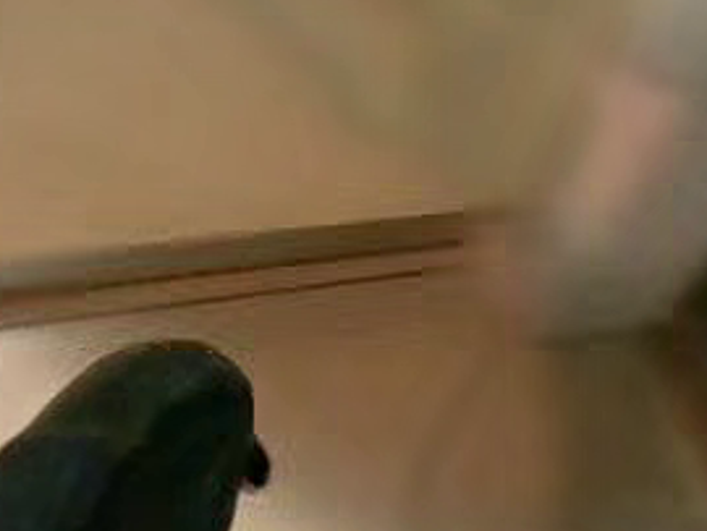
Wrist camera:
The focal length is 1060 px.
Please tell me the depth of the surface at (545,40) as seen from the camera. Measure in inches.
32.5 inches
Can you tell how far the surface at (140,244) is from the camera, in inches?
35.9 inches
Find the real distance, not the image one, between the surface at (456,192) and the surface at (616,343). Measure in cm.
20.1 centimetres
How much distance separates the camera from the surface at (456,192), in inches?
38.4 inches
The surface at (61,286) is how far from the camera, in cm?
87.9 centimetres
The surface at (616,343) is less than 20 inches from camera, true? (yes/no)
no
